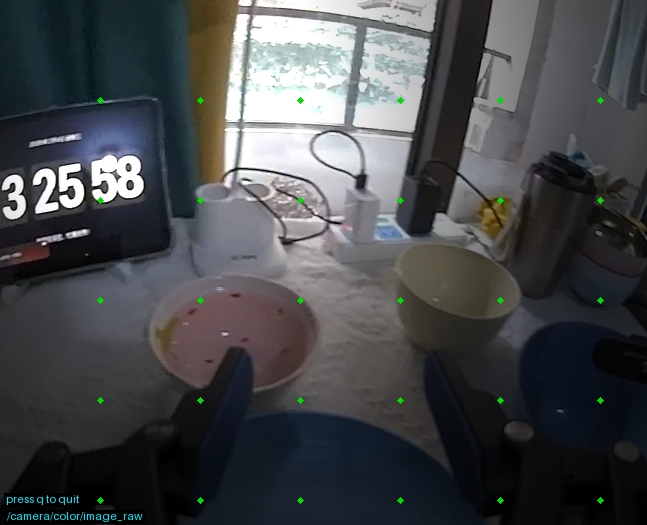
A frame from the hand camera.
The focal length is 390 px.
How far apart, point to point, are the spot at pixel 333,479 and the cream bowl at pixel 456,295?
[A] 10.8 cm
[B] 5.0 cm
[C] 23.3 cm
C
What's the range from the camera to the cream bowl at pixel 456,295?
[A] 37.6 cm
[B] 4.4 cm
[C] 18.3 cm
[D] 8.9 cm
A
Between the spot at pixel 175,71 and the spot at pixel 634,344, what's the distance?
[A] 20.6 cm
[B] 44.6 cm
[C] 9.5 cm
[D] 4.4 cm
B
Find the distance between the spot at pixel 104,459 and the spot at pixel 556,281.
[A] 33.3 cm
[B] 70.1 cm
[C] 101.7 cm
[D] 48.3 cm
D
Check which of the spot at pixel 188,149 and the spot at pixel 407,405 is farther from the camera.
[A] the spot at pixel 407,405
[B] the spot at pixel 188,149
B
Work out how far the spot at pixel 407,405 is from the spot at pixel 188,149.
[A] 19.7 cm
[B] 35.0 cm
B
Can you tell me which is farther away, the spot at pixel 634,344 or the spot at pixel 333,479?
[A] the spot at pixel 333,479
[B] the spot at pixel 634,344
A
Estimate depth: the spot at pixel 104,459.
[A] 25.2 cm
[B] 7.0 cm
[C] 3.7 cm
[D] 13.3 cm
B
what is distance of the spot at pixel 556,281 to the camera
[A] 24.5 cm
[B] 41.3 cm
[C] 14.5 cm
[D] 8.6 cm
B
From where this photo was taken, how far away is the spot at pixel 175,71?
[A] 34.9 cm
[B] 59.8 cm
A
